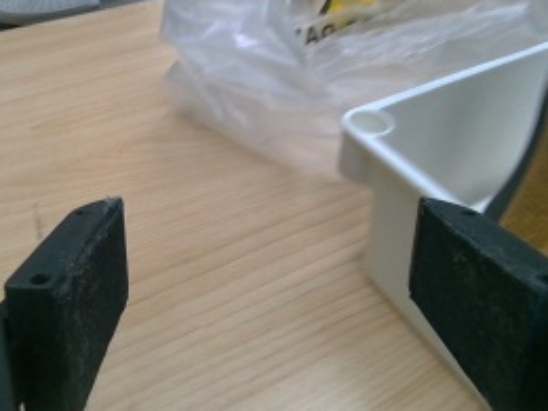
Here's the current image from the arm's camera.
[request] depth check: the spot at pixel (235, 372) beyond the spot at pixel (55, 76)?
[reply] no
[request] The spot at pixel (123, 357) is how far from the spot at pixel (388, 64) in cm? Roughly is fine. Just the number.
[reply] 17
[request] Between the spot at pixel (123, 357) and the spot at pixel (190, 232), which is further from where the shot was taken?
[reply] spot at pixel (190, 232)
[request] How far away does the spot at pixel (538, 308) sit from the point where this was shot in cm? Roughly is fine. Just the number.
[reply] 7
[request] What's the spatial distance between the spot at pixel (538, 308) and the spot at pixel (515, 76) in cm? Roughly is fine. Just the number.
[reply] 19
